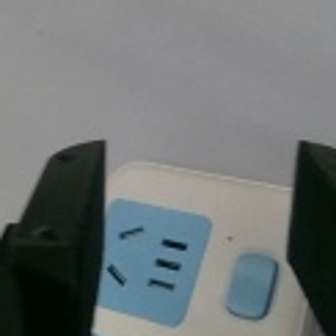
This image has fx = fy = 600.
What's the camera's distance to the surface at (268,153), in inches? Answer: approx. 8.6in
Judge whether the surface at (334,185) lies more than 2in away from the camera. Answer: yep
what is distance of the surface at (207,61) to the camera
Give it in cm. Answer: approx. 24.2cm
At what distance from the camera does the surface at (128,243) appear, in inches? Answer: approx. 7.2in
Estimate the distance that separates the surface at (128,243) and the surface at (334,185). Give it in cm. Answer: approx. 10.4cm
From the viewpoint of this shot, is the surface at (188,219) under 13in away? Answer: yep
